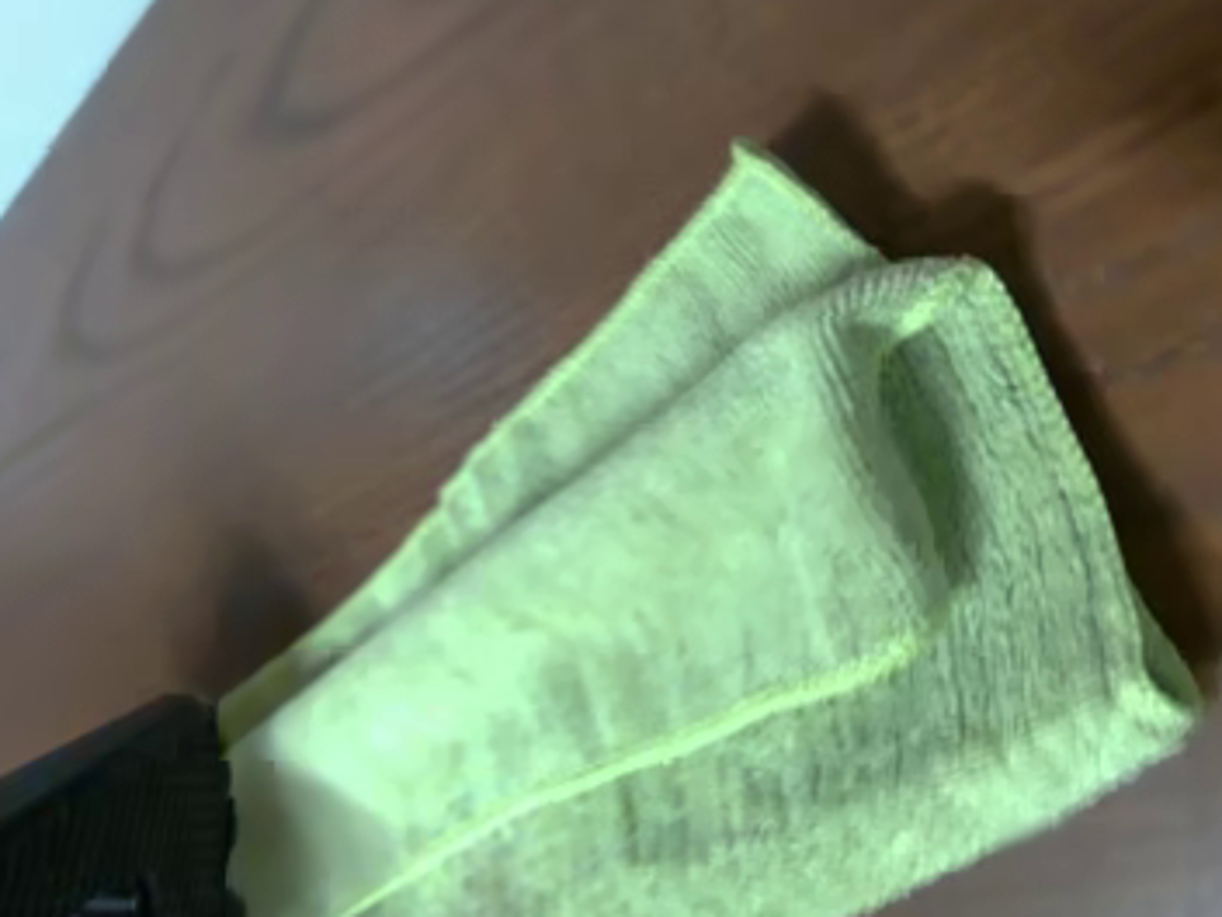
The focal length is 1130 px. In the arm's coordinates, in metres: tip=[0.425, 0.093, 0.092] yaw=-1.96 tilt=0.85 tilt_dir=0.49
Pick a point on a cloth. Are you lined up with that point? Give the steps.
Cloth: at (748, 661)
Where the gripper would land if lowered straight down: (1171, 660)
Gap right in the image ≈ -0.079 m
Gap up in the image ≈ -0.010 m
Image right, in the arm's axes = (cos(yaw), sin(yaw)) = (cos(-1.96), sin(-1.96)) = (-0.379, -0.925)
Image up, in the arm's axes = (-sin(yaw), cos(yaw)) = (0.925, -0.379)
Move = gap right × image right + gap up × image up = -0.079 × (-0.379, -0.925) + (-0.010) × (0.925, -0.379) = (0.021, 0.077) m
New position = tip + move = (0.425, 0.093) + (0.021, 0.077) = (0.446, 0.170) m
Distance to move = √(0.021² + 0.077²) = 0.080 m
Lined up (within 0.02 m)? 0.080 ≥ 0.02, so no
